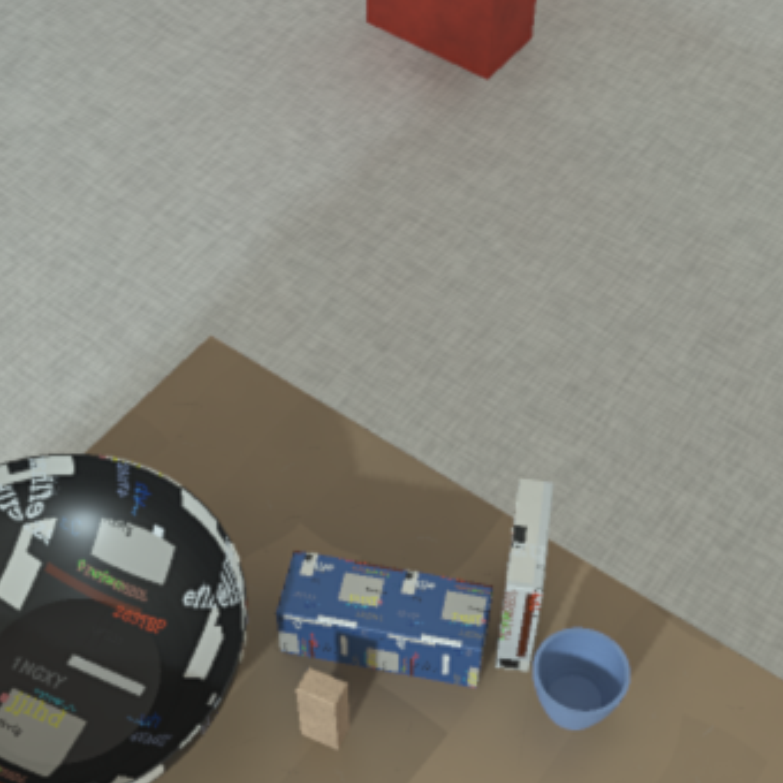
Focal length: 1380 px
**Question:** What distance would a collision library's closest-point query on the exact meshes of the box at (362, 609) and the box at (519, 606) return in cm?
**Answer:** 0.6

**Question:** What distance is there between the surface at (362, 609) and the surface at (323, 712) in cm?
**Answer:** 5.8

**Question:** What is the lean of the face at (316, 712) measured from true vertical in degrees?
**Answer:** 0

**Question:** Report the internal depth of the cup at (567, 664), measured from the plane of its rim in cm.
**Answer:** 3.3

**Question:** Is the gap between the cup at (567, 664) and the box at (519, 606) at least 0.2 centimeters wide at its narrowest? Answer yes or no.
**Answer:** Yes.

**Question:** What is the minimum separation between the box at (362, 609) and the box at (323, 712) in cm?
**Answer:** 3.0

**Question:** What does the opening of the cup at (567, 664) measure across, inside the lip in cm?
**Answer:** 4.4

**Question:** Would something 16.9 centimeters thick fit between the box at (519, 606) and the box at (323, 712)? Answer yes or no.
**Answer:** No.

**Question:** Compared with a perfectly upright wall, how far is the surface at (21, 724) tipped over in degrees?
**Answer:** 90

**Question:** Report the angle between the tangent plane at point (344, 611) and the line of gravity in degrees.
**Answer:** 88

